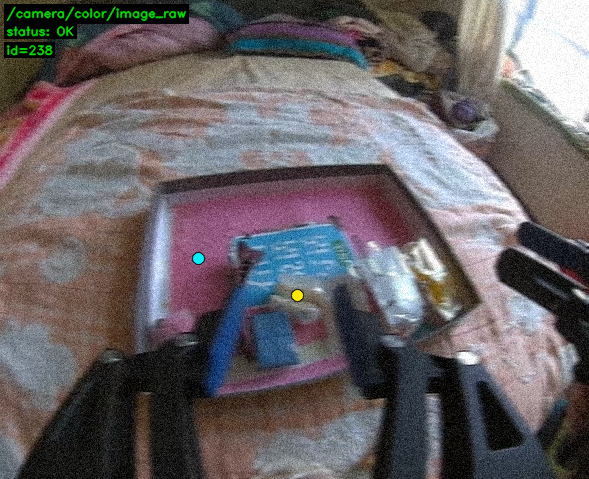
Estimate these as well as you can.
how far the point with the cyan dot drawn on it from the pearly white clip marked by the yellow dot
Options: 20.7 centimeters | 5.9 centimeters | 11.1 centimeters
11.1 centimeters
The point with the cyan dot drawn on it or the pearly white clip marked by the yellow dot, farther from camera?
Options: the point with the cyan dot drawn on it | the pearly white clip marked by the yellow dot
the point with the cyan dot drawn on it
